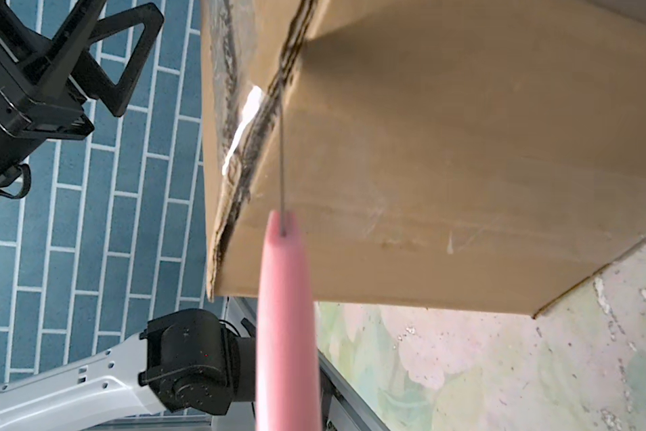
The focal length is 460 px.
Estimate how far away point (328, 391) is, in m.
0.425
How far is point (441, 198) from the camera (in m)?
0.142
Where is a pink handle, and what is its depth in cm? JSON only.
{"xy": [289, 426], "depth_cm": 8.1}
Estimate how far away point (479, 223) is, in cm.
15.6
